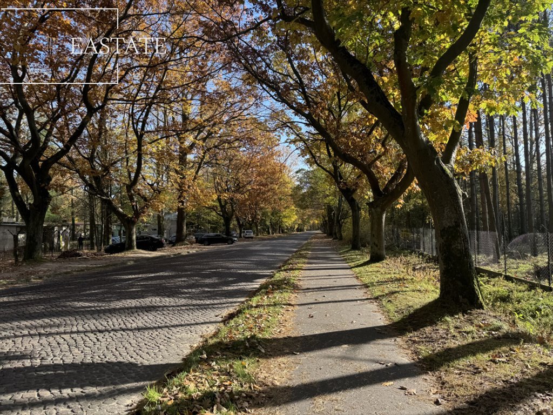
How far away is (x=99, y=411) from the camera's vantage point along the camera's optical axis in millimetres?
3711

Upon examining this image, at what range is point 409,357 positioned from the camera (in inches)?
198

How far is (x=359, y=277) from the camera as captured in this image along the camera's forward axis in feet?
41.2

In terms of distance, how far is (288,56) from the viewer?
584 inches

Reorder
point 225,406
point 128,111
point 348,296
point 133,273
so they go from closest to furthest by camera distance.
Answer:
point 225,406 < point 348,296 < point 133,273 < point 128,111

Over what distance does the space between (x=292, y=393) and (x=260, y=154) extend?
133 feet

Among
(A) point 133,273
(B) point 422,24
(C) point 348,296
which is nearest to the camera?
(B) point 422,24

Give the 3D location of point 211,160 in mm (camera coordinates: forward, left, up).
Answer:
(32844, 5785, 4201)

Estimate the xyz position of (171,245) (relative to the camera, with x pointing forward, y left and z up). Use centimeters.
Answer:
(4250, 1208, -432)

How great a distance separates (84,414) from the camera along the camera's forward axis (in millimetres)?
3631

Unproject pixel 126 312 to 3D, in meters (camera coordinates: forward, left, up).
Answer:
(7.78, 3.17, -2.21)

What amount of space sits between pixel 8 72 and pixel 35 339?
16092 millimetres

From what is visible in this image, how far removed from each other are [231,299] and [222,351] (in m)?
4.16

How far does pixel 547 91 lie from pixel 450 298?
59.3 feet

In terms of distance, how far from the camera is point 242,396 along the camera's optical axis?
13.0 feet

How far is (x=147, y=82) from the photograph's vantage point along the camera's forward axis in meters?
20.4

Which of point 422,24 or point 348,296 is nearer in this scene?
point 422,24

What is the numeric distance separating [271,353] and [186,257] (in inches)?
737

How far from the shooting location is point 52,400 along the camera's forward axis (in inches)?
153

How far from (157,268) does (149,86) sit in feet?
34.5

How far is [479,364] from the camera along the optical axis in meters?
4.53

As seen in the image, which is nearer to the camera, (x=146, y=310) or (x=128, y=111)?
(x=146, y=310)

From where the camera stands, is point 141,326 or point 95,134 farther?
point 95,134
